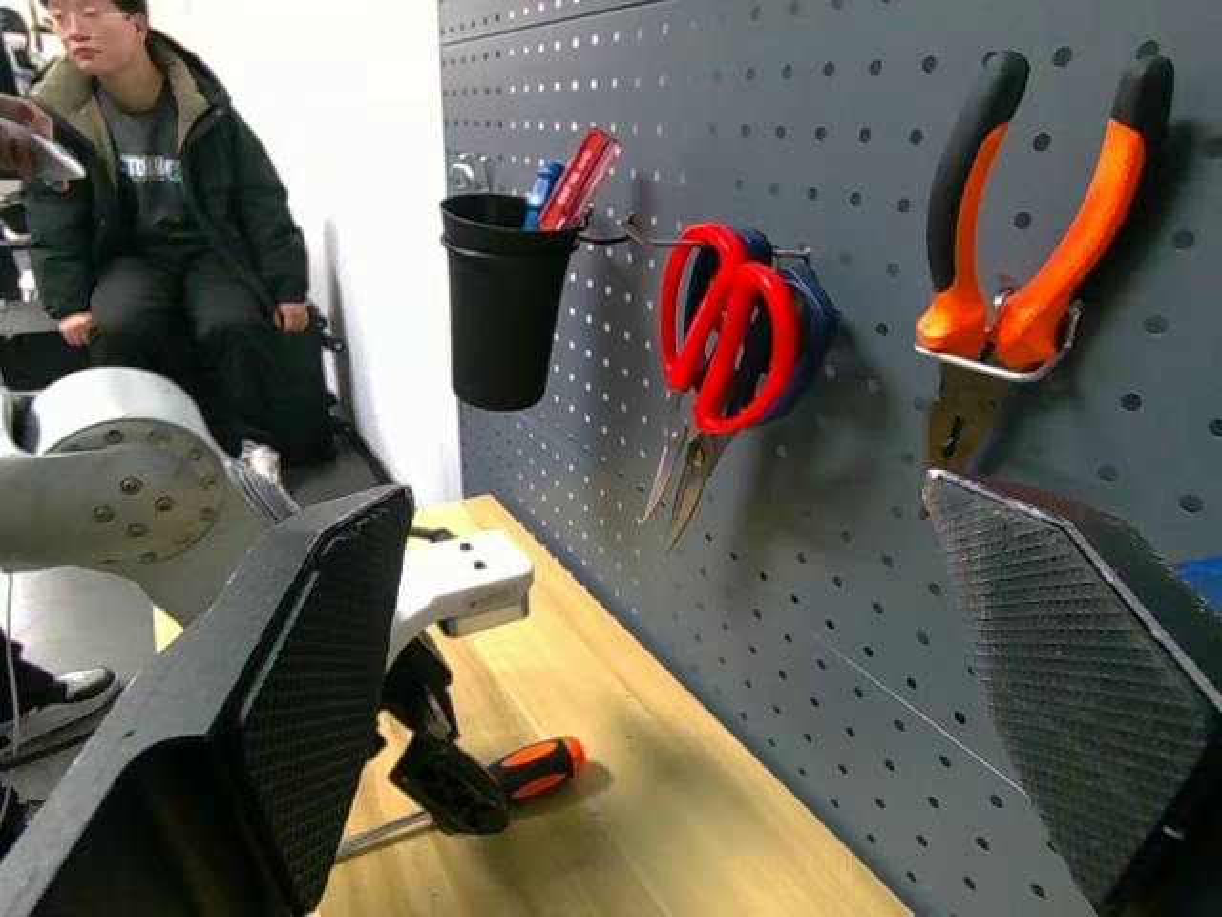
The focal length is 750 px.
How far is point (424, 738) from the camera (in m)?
0.355
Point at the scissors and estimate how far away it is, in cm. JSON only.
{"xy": [812, 304], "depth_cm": 31.3}
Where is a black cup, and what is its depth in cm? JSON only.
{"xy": [506, 268], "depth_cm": 42.4}
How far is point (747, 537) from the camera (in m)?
0.421
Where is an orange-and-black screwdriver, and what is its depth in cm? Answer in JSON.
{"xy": [545, 765], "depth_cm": 41.1}
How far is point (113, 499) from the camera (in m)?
0.256
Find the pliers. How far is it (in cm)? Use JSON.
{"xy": [1028, 329], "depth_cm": 23.5}
